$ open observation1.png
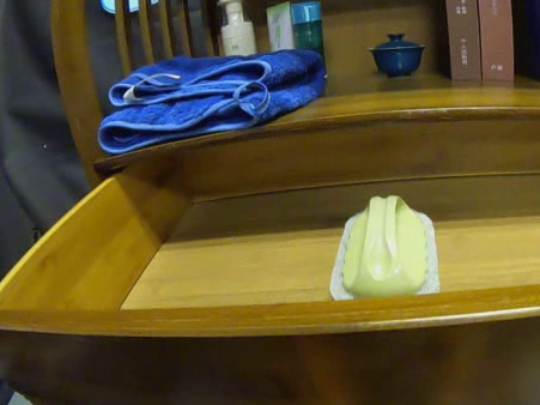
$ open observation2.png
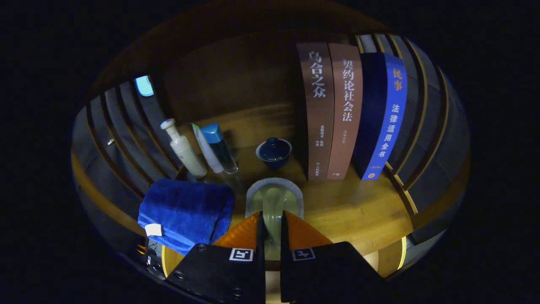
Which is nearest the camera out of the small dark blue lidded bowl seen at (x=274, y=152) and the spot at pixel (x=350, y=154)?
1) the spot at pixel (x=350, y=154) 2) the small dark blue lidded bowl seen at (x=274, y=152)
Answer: 1
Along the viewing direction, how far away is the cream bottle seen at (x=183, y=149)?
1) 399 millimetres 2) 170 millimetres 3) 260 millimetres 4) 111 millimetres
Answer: 3
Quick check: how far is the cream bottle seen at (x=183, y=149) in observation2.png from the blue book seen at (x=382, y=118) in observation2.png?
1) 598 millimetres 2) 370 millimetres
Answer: 2
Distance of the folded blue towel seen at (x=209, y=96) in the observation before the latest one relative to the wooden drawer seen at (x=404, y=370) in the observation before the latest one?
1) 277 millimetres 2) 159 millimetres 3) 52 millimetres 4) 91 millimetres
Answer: 1
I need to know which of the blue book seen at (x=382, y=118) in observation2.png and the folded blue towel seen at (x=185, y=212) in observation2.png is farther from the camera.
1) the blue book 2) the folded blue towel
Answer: 2
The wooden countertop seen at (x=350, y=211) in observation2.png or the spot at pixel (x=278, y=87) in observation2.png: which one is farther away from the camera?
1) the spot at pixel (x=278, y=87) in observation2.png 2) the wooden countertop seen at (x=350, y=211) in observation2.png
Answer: 1
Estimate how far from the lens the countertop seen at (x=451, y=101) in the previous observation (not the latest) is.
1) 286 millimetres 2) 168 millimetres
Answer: 1
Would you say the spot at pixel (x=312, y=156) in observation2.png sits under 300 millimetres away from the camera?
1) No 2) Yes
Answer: 2
